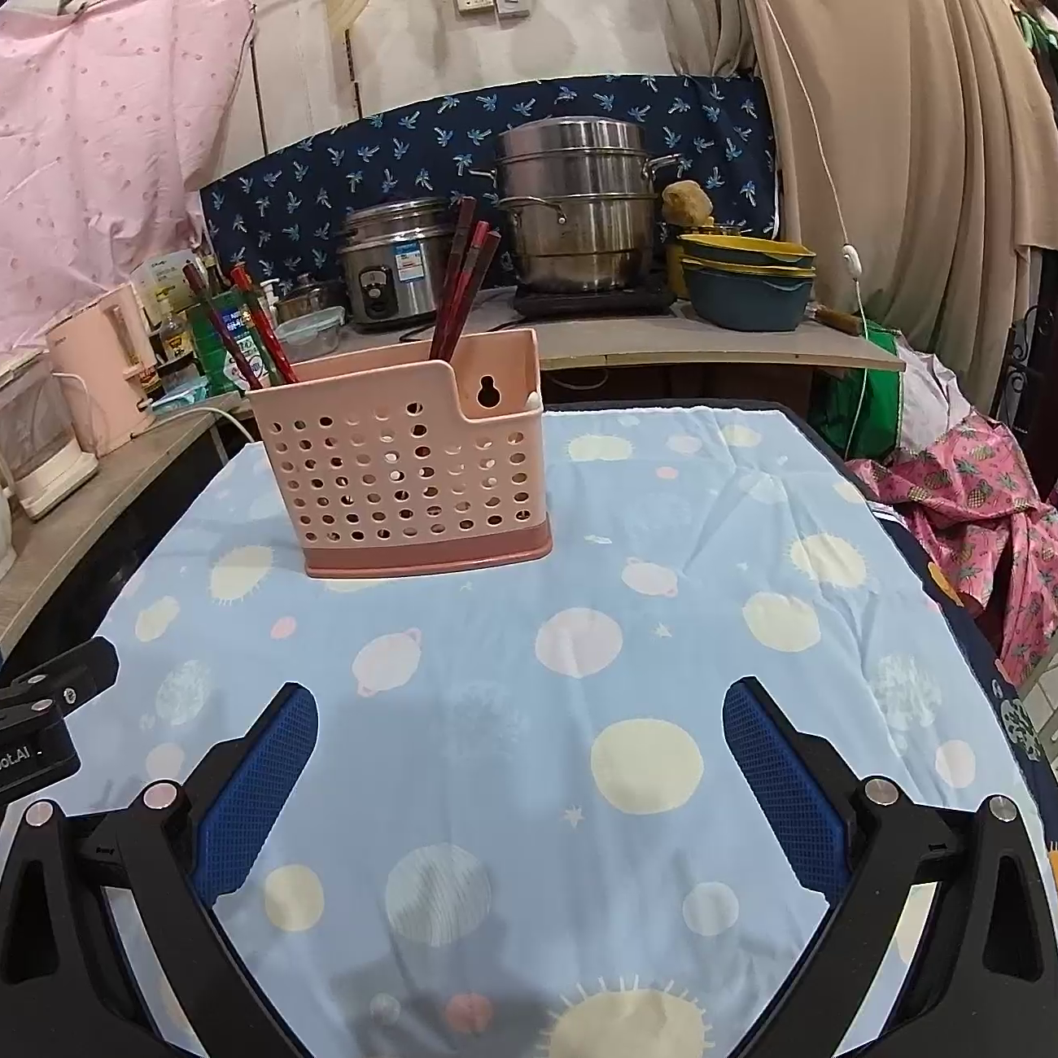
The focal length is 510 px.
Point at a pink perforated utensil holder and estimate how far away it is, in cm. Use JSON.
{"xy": [407, 465], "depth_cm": 30.0}
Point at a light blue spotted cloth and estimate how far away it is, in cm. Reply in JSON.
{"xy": [520, 846], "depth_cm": 19.2}
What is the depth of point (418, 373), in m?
0.27
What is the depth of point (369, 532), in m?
0.33
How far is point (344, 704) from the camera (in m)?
0.26
